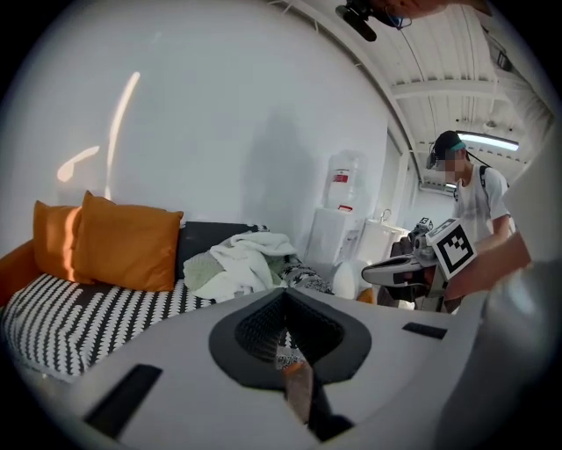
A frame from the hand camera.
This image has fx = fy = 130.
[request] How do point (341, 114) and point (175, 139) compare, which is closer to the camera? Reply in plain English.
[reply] Pretty sure it's point (175, 139).
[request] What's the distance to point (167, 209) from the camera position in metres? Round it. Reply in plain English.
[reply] Estimated at 0.57 m.
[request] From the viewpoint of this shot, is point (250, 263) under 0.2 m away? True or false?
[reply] false
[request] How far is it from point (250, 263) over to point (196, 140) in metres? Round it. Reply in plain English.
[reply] Close to 0.67 m.
